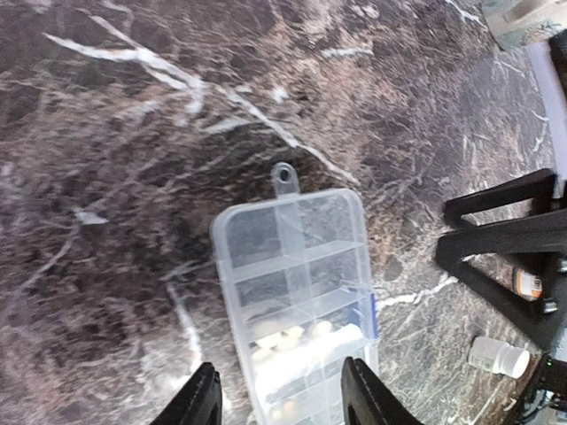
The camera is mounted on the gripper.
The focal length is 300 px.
Query: tool tip to the small white bottle at (494, 356), distance please
Options: 22.0 centimetres | 43.4 centimetres | 85.6 centimetres | 11.2 centimetres
Result: 22.0 centimetres
